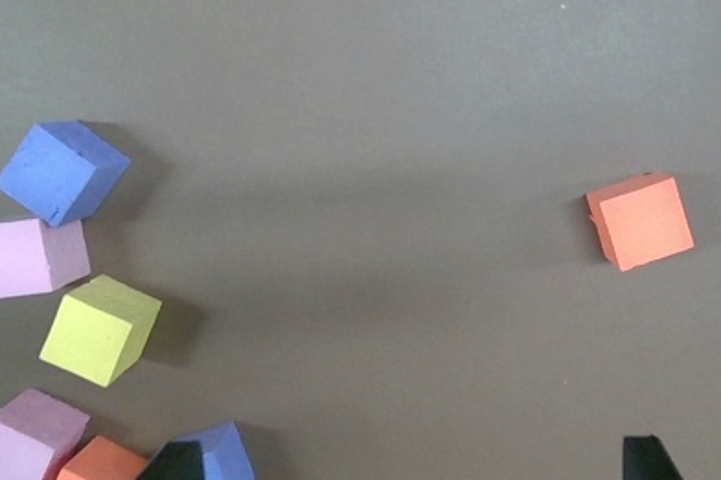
(1) Determine whether the light blue block at x=63, y=168 is wider than 17 cm.
Solution: No.
(2) How wide does the yellow block at x=100, y=331 measure?
Solution: 7.5 cm.
(3) How far into the scene is the light blue block at x=63, y=168, counting from the camera?
Solution: 55.1 cm.
(4) How far is the yellow block at x=100, y=331 from where the picture was taken?
Solution: 56.3 cm.
